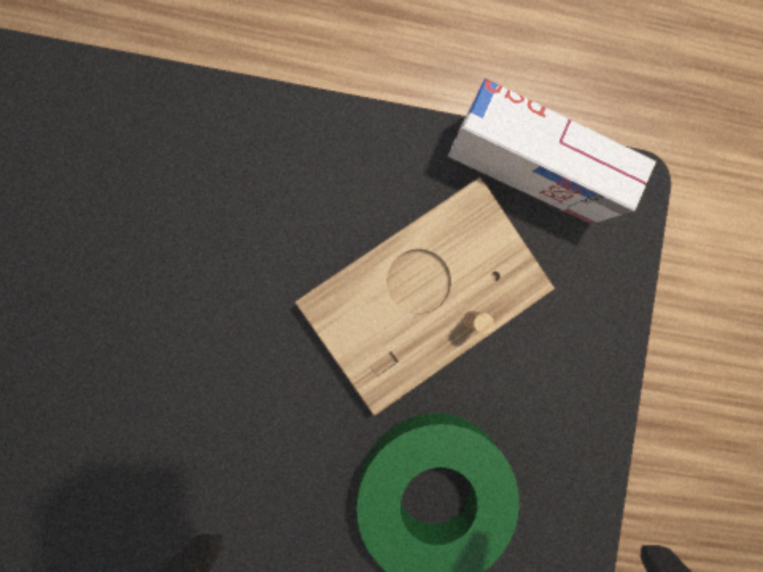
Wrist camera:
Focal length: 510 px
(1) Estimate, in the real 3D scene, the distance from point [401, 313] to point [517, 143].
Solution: 8 cm.
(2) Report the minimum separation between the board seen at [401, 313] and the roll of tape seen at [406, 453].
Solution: 1 cm.
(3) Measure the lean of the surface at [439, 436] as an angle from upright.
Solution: 90 deg.
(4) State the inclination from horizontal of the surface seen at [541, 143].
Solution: 0 deg.
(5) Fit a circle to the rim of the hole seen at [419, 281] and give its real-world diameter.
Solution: 3 cm.
